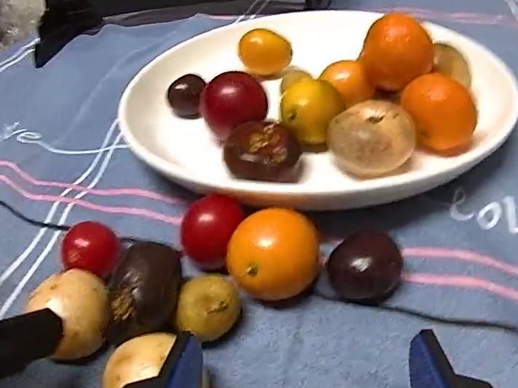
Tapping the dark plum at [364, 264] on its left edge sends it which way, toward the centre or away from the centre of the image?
Away from the centre
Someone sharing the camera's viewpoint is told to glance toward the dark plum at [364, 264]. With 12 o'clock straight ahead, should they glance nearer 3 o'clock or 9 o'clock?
3 o'clock
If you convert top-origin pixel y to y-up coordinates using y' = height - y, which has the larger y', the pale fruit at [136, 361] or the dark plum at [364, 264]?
The dark plum
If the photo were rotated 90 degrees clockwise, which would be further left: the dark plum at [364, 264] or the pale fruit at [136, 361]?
The pale fruit
